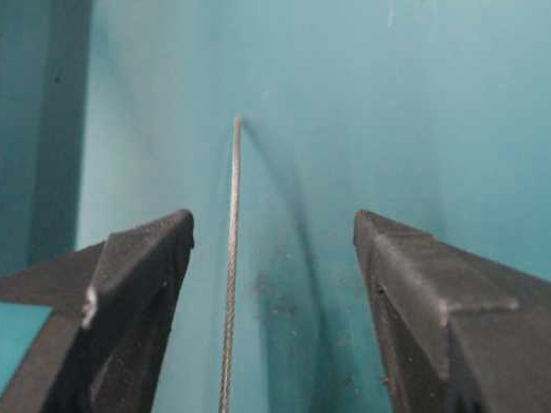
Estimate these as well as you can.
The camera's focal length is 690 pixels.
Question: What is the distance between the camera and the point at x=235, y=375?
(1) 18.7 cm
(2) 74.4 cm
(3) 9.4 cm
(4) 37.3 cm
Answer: 1

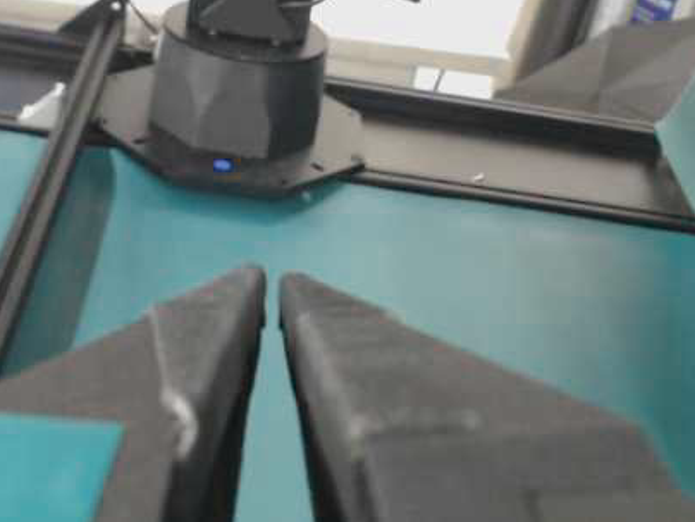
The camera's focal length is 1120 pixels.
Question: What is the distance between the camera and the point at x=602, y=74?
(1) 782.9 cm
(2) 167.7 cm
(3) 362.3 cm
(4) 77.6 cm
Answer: 2

